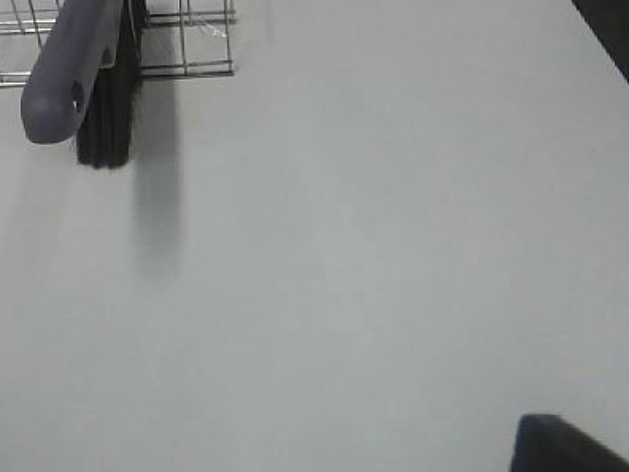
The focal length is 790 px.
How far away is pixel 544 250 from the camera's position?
0.51 metres

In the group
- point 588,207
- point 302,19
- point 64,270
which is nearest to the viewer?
point 64,270

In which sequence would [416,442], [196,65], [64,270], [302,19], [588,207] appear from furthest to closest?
[302,19] > [196,65] > [588,207] > [64,270] > [416,442]

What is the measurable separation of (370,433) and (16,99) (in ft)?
1.31

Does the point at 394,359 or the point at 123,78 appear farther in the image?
the point at 123,78

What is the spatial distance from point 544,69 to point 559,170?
0.414ft

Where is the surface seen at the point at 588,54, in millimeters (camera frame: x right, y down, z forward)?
(220, -146, 674)

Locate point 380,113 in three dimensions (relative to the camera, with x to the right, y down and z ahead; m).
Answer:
(0.050, -0.093, 0.615)

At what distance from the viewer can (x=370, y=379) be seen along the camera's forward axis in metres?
0.44

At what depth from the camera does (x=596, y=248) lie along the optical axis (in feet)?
1.69

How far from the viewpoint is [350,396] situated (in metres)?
0.43

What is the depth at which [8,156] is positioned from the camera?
1.880 feet

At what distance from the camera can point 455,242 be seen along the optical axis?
51.6cm

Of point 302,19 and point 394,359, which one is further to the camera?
point 302,19

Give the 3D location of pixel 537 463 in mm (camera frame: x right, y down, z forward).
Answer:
(30, 31, 111)

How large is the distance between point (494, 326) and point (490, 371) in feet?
0.10

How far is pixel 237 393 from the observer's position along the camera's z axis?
1.410 ft

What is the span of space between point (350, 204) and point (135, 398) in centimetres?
20.0

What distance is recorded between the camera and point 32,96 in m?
0.39

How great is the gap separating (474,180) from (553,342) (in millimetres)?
143

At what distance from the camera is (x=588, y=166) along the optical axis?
57.2 cm

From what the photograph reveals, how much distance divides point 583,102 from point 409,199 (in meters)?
0.18

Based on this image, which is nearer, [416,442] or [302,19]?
[416,442]
